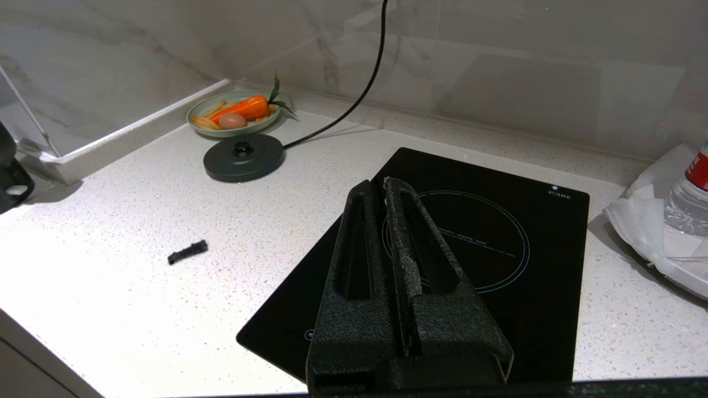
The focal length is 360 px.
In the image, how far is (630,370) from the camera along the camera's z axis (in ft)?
1.108

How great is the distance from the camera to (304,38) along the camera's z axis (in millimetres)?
706

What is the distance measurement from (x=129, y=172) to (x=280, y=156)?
0.884 feet

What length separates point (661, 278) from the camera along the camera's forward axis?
0.416 meters

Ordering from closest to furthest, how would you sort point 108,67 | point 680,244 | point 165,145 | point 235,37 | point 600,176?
point 680,244 → point 600,176 → point 108,67 → point 165,145 → point 235,37

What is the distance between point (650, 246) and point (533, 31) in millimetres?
323

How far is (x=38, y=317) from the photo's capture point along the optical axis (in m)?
0.410

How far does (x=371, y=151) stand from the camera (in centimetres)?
65.2

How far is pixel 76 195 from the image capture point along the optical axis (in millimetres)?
584

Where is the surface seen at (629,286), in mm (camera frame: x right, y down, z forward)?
(318, 97, 409)

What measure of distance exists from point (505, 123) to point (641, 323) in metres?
0.353

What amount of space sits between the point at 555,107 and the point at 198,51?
2.309ft

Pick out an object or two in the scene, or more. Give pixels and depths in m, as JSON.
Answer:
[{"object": "black hob", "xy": [487, 243], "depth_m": 0.463}, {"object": "bottle", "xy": [688, 193], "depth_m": 0.415}]

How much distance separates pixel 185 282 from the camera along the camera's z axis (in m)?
0.439

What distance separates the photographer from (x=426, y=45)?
1.951ft

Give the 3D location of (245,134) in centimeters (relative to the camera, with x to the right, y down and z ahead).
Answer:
(-21.1, -13.1, 69.6)

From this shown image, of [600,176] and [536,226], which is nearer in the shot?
[536,226]

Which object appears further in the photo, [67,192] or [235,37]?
[235,37]
